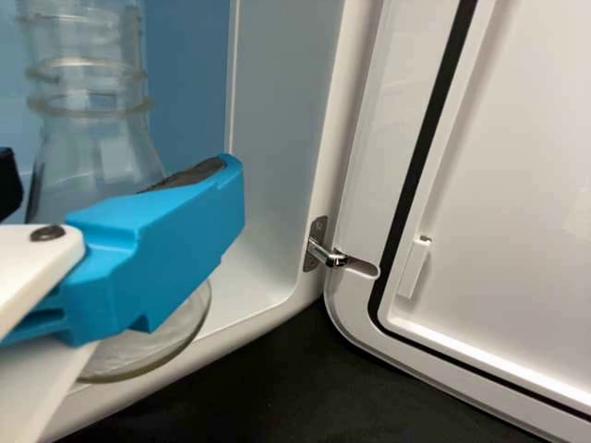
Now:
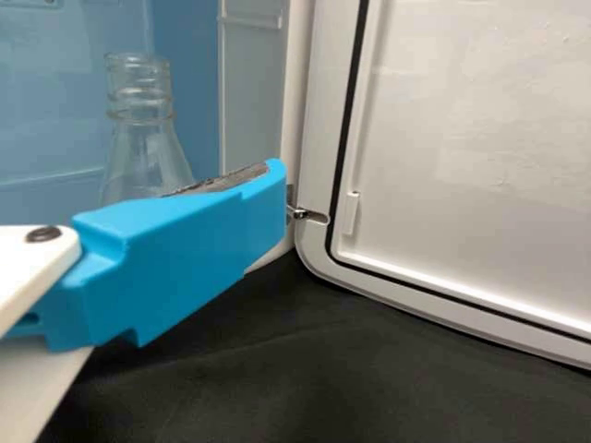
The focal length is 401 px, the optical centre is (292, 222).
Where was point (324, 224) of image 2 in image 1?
[371, 278]
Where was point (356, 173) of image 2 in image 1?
[430, 211]
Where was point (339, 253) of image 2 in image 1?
[388, 319]
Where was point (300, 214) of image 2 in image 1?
[336, 261]
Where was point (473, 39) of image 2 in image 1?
out of view
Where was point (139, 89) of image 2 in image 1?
[85, 60]
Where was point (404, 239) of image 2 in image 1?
[495, 314]
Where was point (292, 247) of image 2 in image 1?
[317, 300]
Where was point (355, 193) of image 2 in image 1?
[424, 240]
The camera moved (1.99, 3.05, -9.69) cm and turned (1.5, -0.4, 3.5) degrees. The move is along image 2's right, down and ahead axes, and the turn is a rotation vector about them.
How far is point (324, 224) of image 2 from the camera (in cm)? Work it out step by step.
In image 1: (371, 278)
Lens distortion: small
Corrected for the turn = (371, 278) rotated by (-1.5, 0.4, -3.5) degrees = (378, 284)
Parallax in y = 284 - 224 = 60 px
Pixels from centre = 284 - 222 = 62 px
Depth = (focal length * move down - pixels from centre * move ahead) / parallax = (401 * 3.05 - 62 * (-9.69)) / 60 = (1223.05 - (-600.78)) / 60 = 1823.83 / 60 = 30.4 cm
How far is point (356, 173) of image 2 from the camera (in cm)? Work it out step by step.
In image 1: (430, 211)
Lens distortion: small
Corrected for the turn = (430, 211) rotated by (-1.5, 0.4, -3.5) degrees = (432, 213)
Parallax in x = 432 - 356 = 76 px
Pixels from centre = 432 - 292 = 140 px
Depth = (focal length * move right - pixels from centre * move ahead) / parallax = (401 * 1.99 - 140 * (-9.69)) / 76 = (797.99 - (-1356.6)) / 76 = 2154.59 / 76 = 28.3 cm
